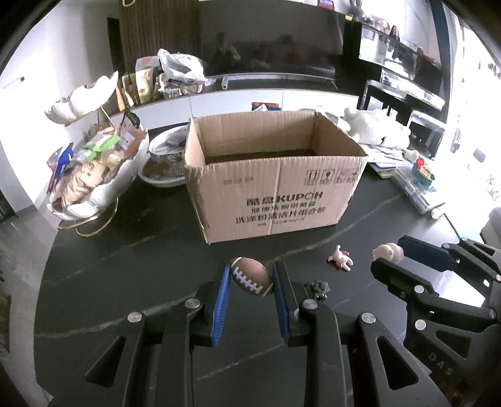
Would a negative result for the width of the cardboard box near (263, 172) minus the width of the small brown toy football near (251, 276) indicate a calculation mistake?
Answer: yes
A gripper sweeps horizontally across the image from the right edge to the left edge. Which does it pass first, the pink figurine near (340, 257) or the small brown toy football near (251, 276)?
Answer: the pink figurine
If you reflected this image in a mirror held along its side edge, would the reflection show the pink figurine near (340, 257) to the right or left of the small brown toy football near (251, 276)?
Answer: left
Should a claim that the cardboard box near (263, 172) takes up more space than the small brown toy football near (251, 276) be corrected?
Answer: no
